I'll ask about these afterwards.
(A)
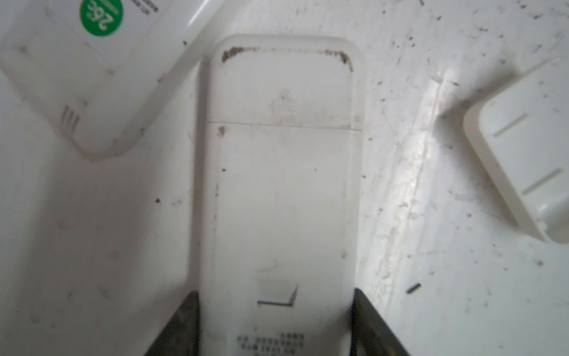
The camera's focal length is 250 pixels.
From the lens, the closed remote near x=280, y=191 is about 8.3 cm away.
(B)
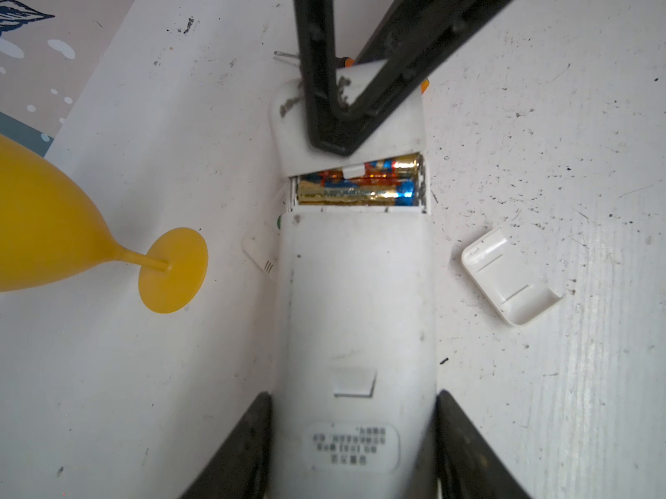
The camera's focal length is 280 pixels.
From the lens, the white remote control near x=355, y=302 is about 9.0 cm away.
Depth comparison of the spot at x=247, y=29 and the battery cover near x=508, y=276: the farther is the spot at x=247, y=29.
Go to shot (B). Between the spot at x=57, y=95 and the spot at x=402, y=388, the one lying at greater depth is the spot at x=57, y=95.
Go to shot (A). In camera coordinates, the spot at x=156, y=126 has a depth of 9.6 cm.
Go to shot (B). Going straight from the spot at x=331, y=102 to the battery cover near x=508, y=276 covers 15.9 cm.
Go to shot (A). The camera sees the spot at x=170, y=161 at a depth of 9.8 cm.
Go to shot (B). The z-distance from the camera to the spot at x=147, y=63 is 37.7 cm.
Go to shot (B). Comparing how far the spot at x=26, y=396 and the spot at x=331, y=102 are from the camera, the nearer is the spot at x=331, y=102.
